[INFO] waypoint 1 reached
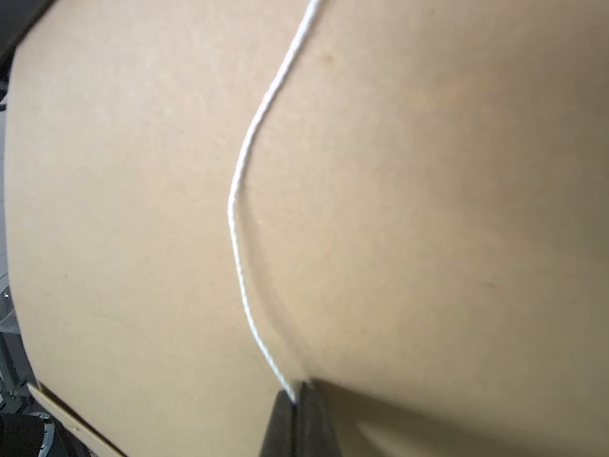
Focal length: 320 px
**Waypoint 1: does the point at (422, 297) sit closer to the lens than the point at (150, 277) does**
yes

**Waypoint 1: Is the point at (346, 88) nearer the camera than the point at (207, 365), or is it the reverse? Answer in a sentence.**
Of the point at (346, 88) and the point at (207, 365), nearest the camera position is the point at (346, 88).

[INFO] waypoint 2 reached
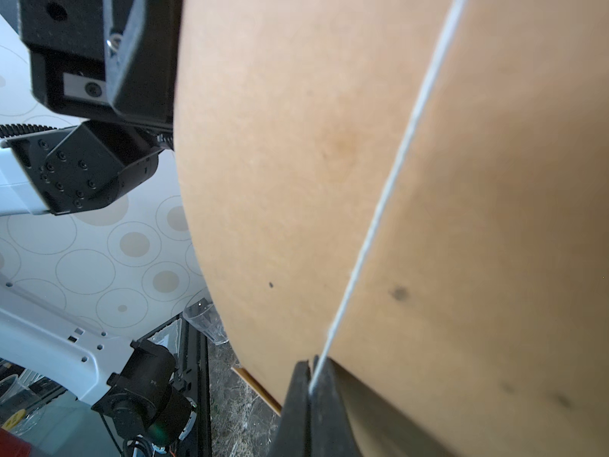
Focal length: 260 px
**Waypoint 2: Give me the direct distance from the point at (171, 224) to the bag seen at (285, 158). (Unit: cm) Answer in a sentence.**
The point at (171, 224) and the bag seen at (285, 158) are 63.0 centimetres apart.

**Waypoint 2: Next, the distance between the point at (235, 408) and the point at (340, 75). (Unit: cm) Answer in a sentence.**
Between the point at (235, 408) and the point at (340, 75), the distance is 47.3 centimetres.

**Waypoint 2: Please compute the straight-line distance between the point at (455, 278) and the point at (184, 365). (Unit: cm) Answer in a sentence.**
Taking depth into account, the point at (455, 278) and the point at (184, 365) are 59.2 centimetres apart.

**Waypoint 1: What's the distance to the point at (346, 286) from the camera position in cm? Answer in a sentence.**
The point at (346, 286) lies at roughly 7.3 centimetres from the camera.

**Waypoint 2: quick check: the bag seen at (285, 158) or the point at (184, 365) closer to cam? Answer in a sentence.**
Between the point at (184, 365) and the bag seen at (285, 158), the nearer to the camera turns out to be the bag seen at (285, 158).

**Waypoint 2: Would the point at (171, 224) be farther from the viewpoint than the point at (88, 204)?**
yes

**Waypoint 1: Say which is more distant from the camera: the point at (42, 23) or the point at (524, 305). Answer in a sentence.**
Between the point at (42, 23) and the point at (524, 305), the greater distance from the camera belongs to the point at (42, 23).

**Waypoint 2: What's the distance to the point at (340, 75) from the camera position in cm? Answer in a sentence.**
The point at (340, 75) has a depth from the camera of 4.9 centimetres.

